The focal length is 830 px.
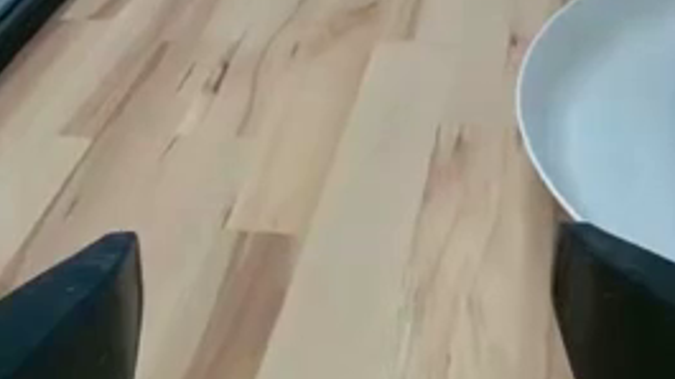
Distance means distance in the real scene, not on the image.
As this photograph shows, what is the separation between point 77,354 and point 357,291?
0.25 meters

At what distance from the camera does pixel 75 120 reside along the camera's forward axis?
1.441 ft

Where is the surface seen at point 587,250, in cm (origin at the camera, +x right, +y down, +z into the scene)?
(2.9, 0.7, 10.1)

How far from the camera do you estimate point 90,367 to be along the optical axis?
85 millimetres

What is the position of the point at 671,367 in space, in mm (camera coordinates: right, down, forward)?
(32, 17, 84)

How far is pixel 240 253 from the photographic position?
0.35 m

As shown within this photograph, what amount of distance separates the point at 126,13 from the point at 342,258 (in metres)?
0.27

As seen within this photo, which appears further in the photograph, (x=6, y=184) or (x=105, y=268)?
(x=6, y=184)

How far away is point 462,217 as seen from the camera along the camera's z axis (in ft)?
1.15

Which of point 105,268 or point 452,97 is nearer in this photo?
point 105,268

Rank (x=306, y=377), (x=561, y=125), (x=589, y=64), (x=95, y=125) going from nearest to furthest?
(x=306, y=377) → (x=561, y=125) → (x=589, y=64) → (x=95, y=125)

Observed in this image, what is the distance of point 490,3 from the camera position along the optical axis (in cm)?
46.7

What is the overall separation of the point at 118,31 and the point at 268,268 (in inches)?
9.31

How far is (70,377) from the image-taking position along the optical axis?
0.260 ft

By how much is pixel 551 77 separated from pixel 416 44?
0.281 ft

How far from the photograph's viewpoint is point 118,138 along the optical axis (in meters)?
0.42

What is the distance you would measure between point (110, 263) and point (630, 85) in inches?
13.46

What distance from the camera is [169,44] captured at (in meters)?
0.48

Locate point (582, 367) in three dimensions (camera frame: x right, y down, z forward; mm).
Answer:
(29, 21, 102)

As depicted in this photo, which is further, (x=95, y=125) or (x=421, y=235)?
(x=95, y=125)

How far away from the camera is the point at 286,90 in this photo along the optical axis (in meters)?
0.43

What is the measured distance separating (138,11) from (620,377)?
473 mm

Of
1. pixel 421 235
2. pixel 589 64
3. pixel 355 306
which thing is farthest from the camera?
pixel 589 64
